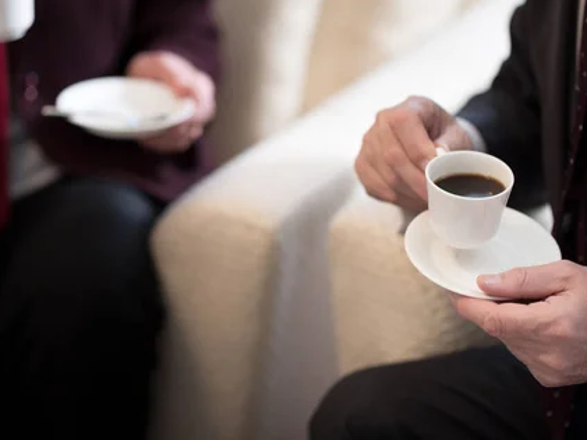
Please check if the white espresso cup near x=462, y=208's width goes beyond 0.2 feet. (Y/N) Y
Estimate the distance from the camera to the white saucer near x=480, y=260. ~4.6 feet
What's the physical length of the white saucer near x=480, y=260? ~0.4 feet
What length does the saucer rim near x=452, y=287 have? ~0.5 feet
